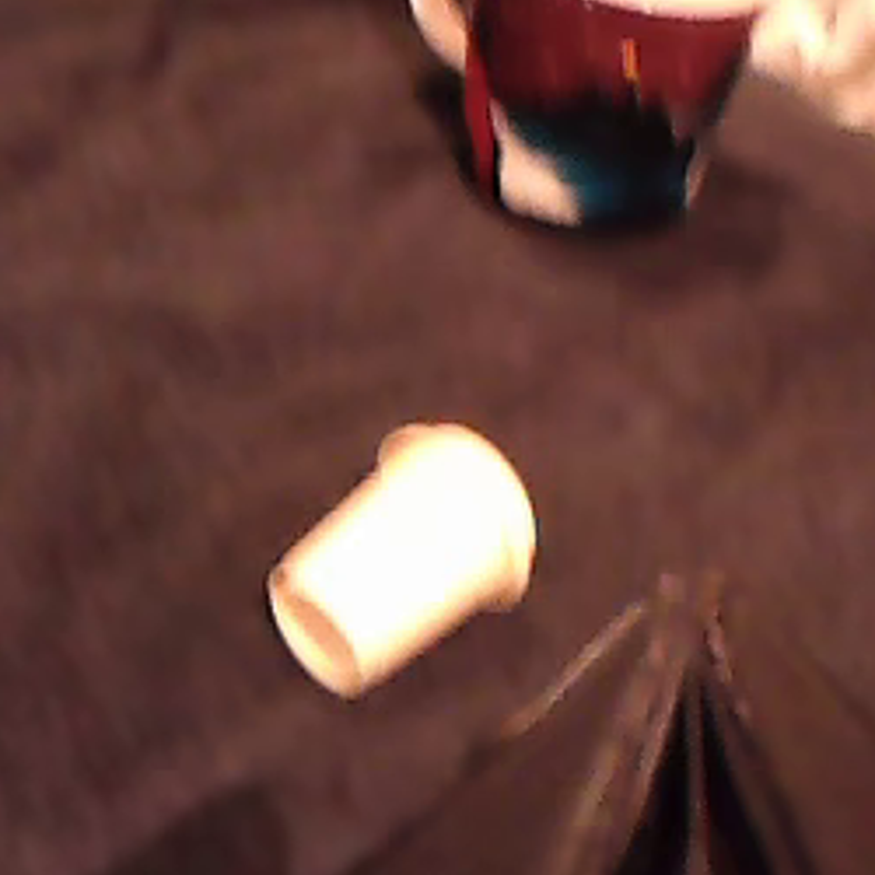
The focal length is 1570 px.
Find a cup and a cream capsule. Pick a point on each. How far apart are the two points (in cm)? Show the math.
Cup: pixel (607, 40), depth ~ 40.0 cm
Cream capsule: pixel (407, 554), depth ~ 29.2 cm
Offset in the image plane ~ 11.7 cm
Depth offset = 40.0 - 29.2 = 10.8 cm
Total distance = sqrt(offset in the image plane**2 + depth offset**2) = sqrt(11.7**2 + 10.8**2) = 15.9 cm
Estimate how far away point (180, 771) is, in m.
0.27
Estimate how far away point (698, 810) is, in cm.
11.7
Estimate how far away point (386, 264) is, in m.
0.40
